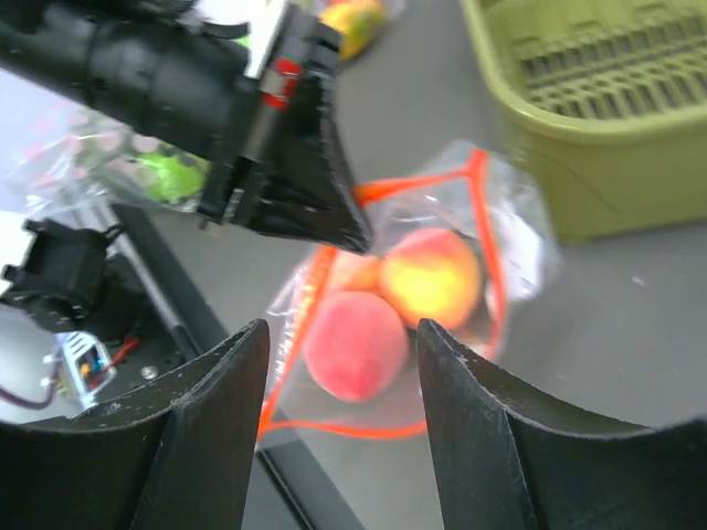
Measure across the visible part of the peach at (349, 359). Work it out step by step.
Actual size ≈ 7.3 cm
Endpoints: (332, 394), (380, 298)
Size in pixels = √((380 − 332)² + (394 − 298)²) = 107 px
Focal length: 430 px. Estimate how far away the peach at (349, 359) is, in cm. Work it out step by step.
Depth = focal length × actual size ÷ size in pixels = 430 × 7.3 ÷ 107 = 29.3 cm
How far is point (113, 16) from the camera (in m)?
0.17
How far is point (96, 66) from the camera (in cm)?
17.1
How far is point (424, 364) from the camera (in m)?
0.14
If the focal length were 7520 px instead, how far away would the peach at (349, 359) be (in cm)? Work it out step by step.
Depth = focal length × actual size ÷ size in pixels = 7520 × 7.3 ÷ 107 = 513.0 cm
